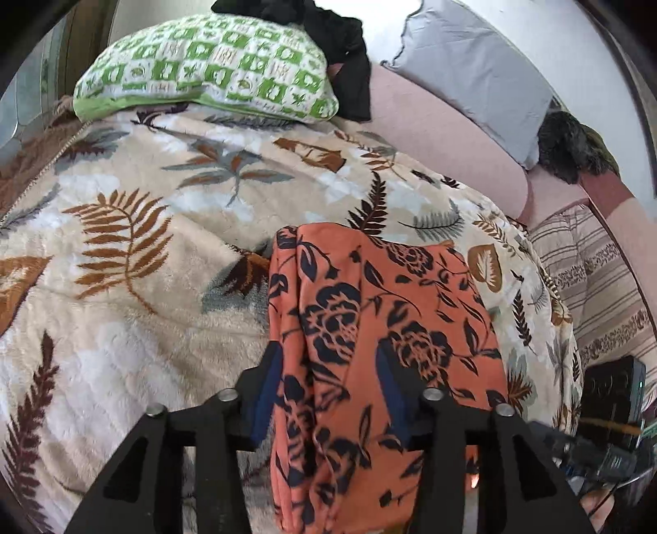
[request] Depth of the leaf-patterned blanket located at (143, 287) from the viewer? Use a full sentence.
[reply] The leaf-patterned blanket located at (143, 287) is at a depth of 6.4 inches.
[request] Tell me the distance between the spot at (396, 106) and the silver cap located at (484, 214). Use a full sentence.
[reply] I'd need a view that shows the silver cap, and this one doesn't.
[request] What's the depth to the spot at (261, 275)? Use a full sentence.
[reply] From where the picture was taken, the spot at (261, 275) is about 8.8 inches away.
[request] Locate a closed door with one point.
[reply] I can't find the closed door in this picture.
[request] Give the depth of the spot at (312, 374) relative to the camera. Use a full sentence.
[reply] The camera sees the spot at (312, 374) at a depth of 6.2 inches.
